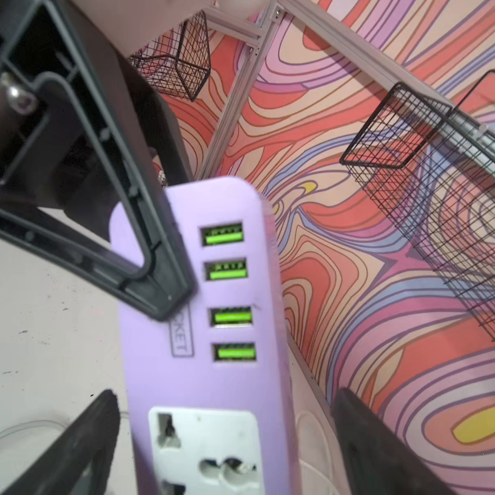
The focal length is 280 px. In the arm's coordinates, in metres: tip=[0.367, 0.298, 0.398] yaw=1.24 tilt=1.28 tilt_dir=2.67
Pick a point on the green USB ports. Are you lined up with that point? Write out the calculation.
Green USB ports: at (228, 317)
Where the gripper would land if lowered straight down: (224, 405)
Gap right in the image ≈ -0.012 m
Gap up in the image ≈ 0.014 m
Image right, in the arm's axes = (cos(yaw), sin(yaw)) = (cos(1.24), sin(1.24)) = (0.325, 0.946)
Image up, in the arm's axes = (-sin(yaw), cos(yaw)) = (-0.946, 0.325)
Move = gap right * image right + gap up * image up = -0.012 * (0.325, 0.946) + 0.014 * (-0.946, 0.325) = (-0.017, -0.007) m
New position = tip + move = (0.367, 0.298) + (-0.017, -0.007) = (0.350, 0.291) m
Distance to move = sqrt((-0.017)^2 + (-0.007)^2) = 0.018 m
Lined up (within 0.02 m)? 0.018 < 0.02, so yes
